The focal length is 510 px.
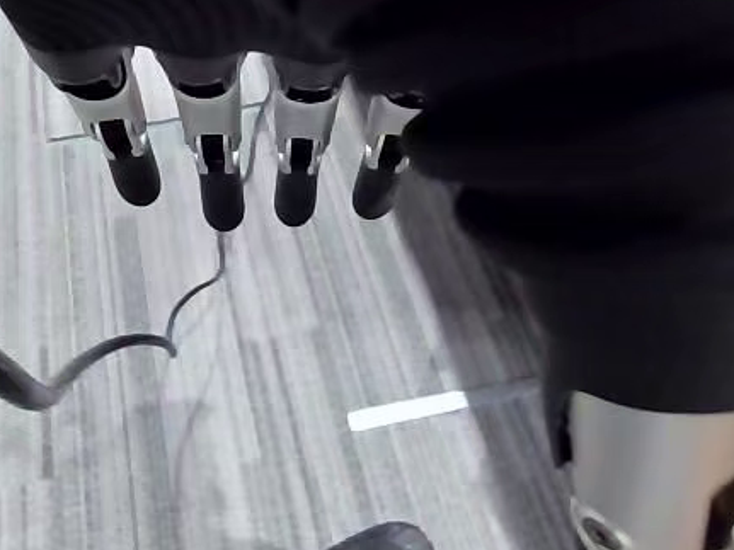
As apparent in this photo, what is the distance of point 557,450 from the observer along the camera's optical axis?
3.12 inches

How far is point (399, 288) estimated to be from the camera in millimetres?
648

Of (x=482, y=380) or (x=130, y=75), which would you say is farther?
(x=482, y=380)

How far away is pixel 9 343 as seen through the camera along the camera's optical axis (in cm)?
56.8

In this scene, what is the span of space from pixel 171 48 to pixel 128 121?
0.057 meters

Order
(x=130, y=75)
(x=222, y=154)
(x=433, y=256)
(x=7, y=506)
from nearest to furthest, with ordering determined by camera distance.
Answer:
(x=130, y=75), (x=222, y=154), (x=7, y=506), (x=433, y=256)

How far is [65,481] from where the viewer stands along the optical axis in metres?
0.513

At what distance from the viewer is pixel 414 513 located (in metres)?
0.537

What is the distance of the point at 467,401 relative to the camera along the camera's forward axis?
593mm

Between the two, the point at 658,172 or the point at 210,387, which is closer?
the point at 658,172

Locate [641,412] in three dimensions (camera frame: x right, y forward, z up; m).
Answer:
(0.033, 0.065, -0.017)

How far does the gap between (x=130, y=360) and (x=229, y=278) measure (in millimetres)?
151

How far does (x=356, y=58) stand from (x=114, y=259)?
0.649 m

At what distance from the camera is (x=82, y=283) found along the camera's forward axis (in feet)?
2.003

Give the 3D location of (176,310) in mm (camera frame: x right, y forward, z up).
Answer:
(-233, 608, -44)

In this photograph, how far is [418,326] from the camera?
24.73 inches

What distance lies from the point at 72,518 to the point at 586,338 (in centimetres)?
59.7

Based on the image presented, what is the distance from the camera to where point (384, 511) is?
0.535 metres

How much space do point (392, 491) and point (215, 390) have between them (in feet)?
0.730

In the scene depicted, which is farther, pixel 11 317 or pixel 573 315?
pixel 11 317

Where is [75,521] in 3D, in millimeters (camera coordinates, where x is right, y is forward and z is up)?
(-298, 498, -253)

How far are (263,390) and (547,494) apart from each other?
1.056ft

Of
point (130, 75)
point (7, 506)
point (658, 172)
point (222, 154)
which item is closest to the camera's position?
point (658, 172)
